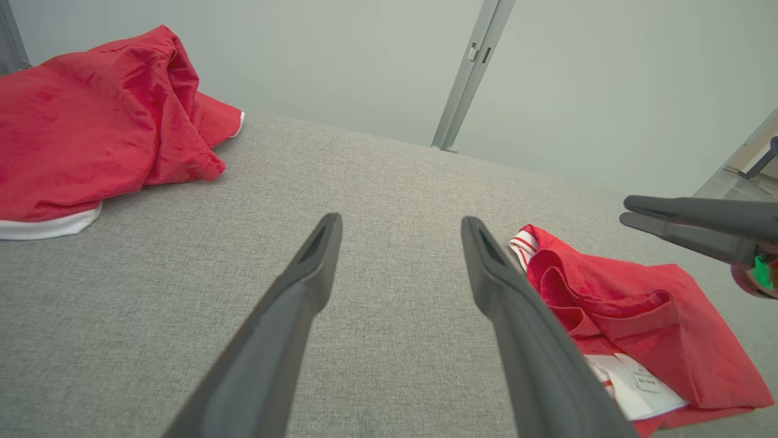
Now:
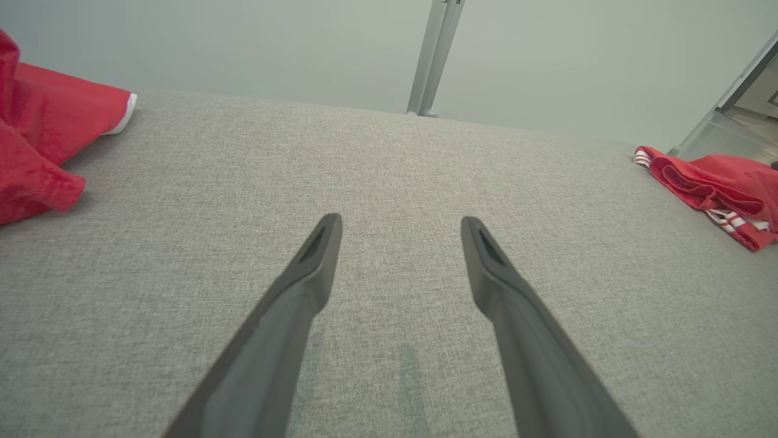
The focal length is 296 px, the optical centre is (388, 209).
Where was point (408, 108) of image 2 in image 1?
[433, 143]
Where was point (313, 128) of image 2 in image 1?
[361, 150]
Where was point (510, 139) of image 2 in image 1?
[511, 176]
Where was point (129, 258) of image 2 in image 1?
[251, 213]
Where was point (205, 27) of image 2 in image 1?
[278, 63]
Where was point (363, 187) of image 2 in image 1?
[394, 193]
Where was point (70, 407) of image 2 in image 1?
[224, 283]
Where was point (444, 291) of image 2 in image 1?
[442, 263]
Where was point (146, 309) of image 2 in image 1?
[264, 242]
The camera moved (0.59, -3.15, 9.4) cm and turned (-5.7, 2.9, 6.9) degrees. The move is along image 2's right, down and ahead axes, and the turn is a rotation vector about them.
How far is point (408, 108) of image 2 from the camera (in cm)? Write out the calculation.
Same point in image 1: (433, 143)
Lens distortion: small
With the camera's turn undone = (433, 143) rotated by (5.7, -2.9, -6.9) degrees = (409, 108)
Shift in x = 409 - 408 = 1 px, too small to triangulate
Estimated depth ≈ 67.7 cm
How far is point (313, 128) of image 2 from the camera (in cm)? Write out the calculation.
Same point in image 1: (361, 150)
Lens distortion: small
With the camera's turn undone = (361, 150) rotated by (5.7, -2.9, -6.9) degrees = (336, 123)
Shift in x = 336 - 313 = 23 px
Pixels from centre = 336 - 388 = -52 px
Depth = (focal length * move right - pixels from centre * move ahead) / shift = (296 * 0.59 - (-52) * 9.4) / 23 = (174.64 - (-488.8)) / 23 = 663.44 / 23 = 28.8 cm
